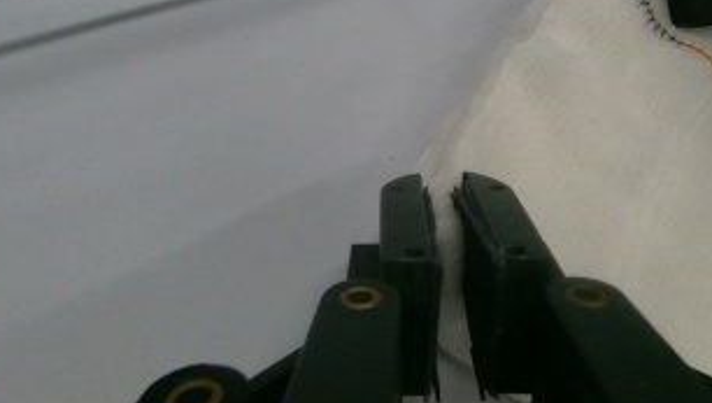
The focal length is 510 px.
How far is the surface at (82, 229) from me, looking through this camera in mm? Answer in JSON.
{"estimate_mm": 112}
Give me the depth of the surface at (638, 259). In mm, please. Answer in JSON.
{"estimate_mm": 96}
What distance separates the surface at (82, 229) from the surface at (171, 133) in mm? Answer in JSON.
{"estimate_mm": 29}
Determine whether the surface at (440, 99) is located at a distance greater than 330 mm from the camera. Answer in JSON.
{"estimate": false}
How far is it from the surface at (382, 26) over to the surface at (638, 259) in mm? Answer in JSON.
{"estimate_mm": 96}
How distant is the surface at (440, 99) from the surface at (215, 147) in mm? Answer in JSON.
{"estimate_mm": 63}
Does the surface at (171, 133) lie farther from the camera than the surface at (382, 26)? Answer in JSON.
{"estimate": false}
